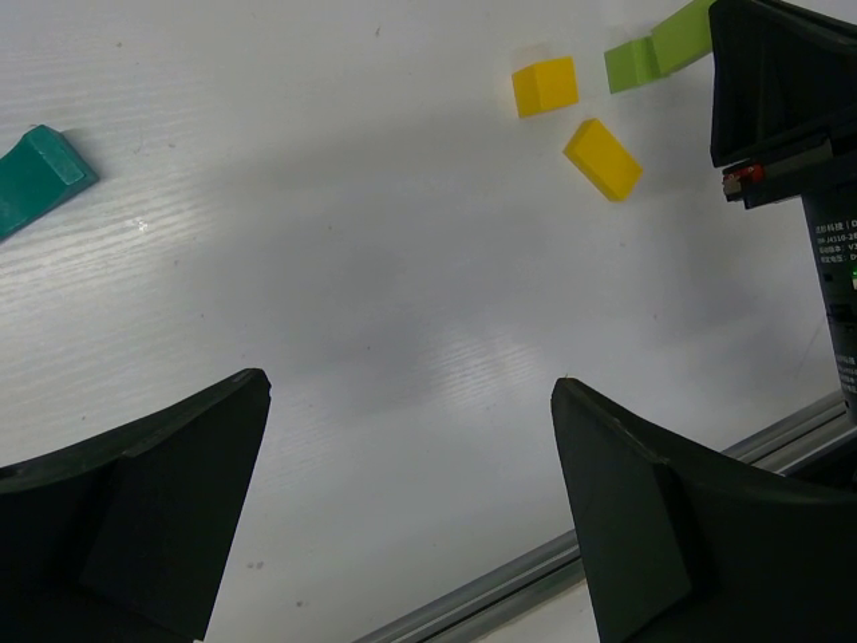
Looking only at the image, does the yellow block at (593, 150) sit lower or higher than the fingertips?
Higher.
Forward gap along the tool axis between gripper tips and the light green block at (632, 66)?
23.3 cm.
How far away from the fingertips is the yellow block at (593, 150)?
23.8 cm.
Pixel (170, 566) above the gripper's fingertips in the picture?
No.
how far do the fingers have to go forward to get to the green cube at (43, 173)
10.3 cm.
